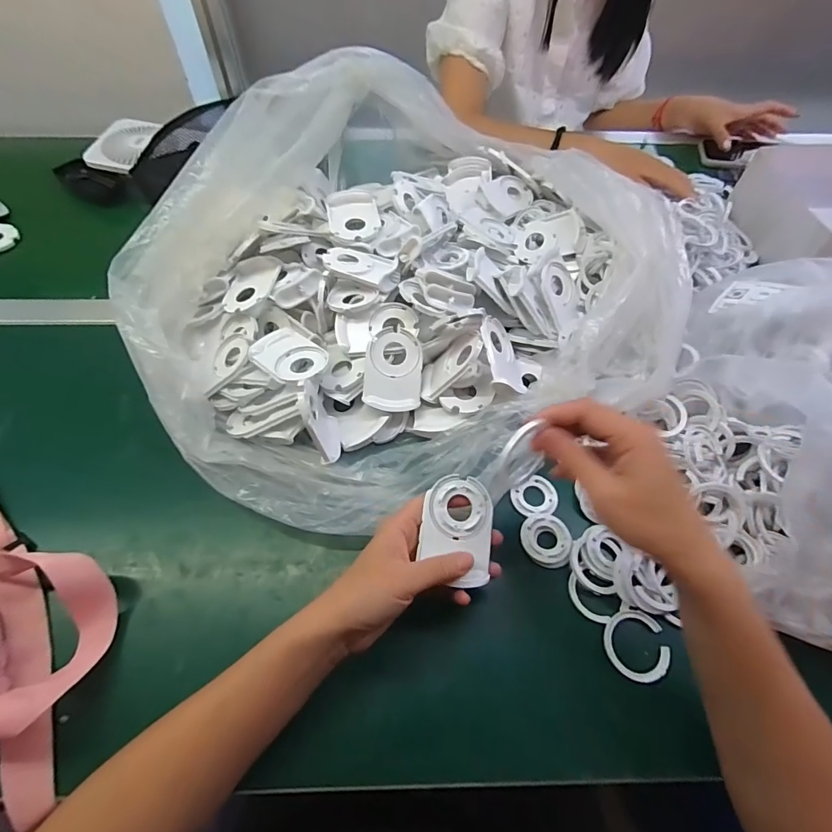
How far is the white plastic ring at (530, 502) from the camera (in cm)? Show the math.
Endpoints: (509, 496), (558, 496)
Actual span ≈ 4.7 cm
Apparent span = 558 − 509 = 49 px
Focal length ≈ 440 px
Distance = focal length × actual span ÷ apparent span = 440 × 4.7 ÷ 49 = 42.2 cm
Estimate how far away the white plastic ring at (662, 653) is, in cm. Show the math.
Endpoints: (638, 610), (638, 683)
Actual span ≈ 5.9 cm
Apparent span = 683 − 610 = 73 px
Distance = focal length × actual span ÷ apparent span = 440 × 5.9 ÷ 73 = 35.6 cm
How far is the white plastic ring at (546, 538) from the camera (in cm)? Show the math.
Endpoints: (546, 514), (547, 568)
Actual span ≈ 4.9 cm
Apparent span = √((547 − 546)² + (568 − 514)²) = 54 px
Distance = focal length × actual span ÷ apparent span = 440 × 4.9 ÷ 54 = 39.9 cm
